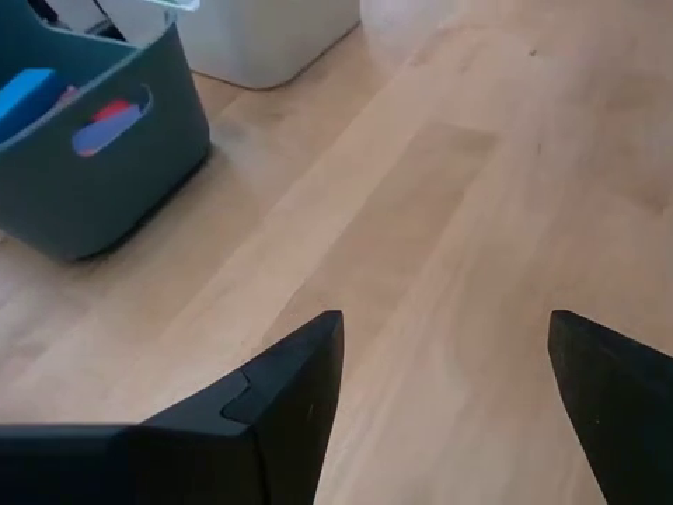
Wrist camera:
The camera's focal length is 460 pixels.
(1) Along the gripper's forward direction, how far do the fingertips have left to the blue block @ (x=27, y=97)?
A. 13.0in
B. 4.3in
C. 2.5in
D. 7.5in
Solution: D
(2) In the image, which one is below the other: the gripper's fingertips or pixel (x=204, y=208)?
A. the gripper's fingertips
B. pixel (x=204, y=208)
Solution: A
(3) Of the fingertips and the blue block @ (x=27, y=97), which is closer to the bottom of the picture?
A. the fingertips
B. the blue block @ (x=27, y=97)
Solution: A
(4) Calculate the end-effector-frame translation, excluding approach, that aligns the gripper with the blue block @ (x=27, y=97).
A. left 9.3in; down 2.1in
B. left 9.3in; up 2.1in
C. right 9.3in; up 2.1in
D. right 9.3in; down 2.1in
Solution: B
